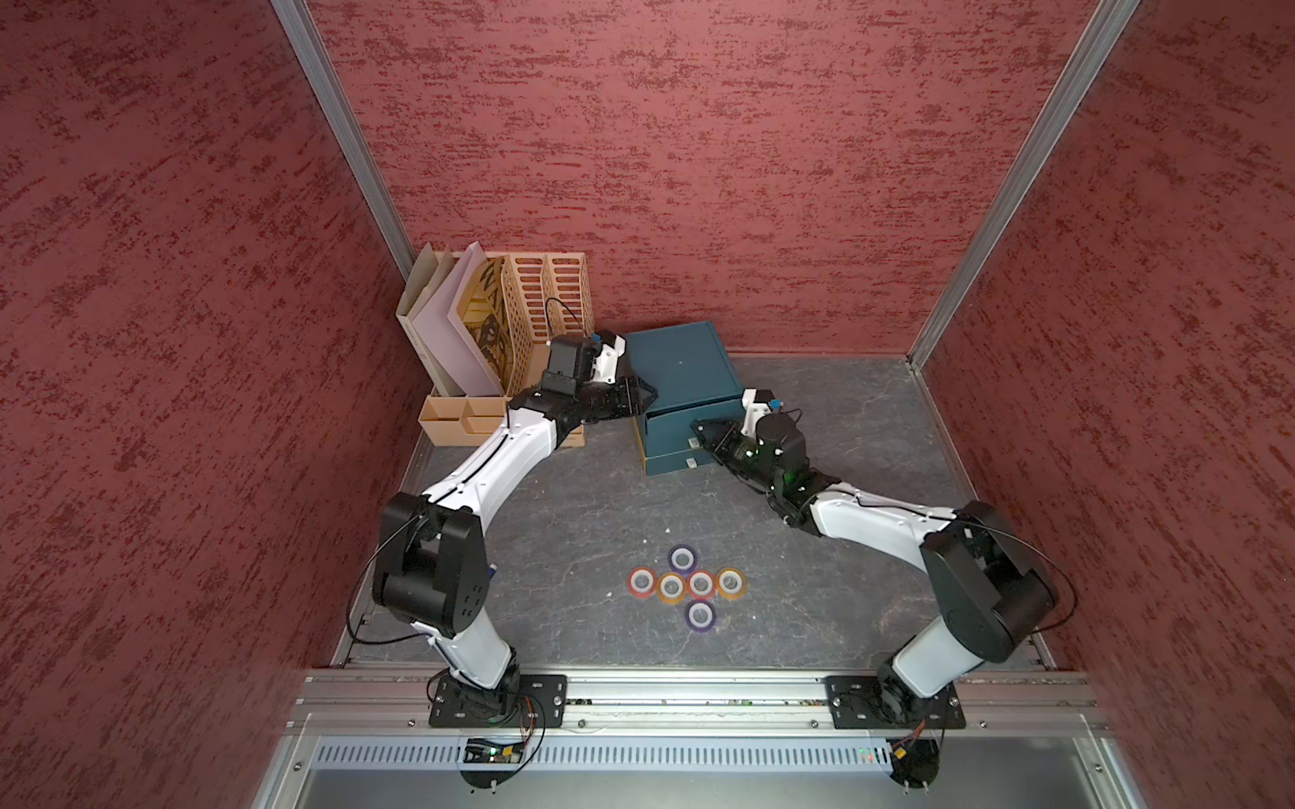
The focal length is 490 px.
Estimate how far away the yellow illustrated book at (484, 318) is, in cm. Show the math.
Endpoints: (479, 263), (490, 372)
Actual size ≈ 22.4 cm
Size in pixels = √((490 − 479)² + (372 − 263)²) = 110 px
Distance from the camera = focal length × actual size / size in pixels = 490 × 22.4 / 110 = 99.8 cm
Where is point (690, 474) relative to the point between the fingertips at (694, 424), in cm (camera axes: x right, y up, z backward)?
0.0, -11.0, -14.0
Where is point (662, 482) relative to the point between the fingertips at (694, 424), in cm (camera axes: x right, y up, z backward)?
-5.8, -12.5, -13.0
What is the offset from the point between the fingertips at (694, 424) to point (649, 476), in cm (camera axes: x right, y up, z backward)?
-8.5, -11.3, -13.2
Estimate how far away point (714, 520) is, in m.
0.955
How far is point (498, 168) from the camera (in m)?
0.904
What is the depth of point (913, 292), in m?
1.128
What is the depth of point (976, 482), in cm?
105.8
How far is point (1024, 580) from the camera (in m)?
0.478
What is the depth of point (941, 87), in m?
0.800
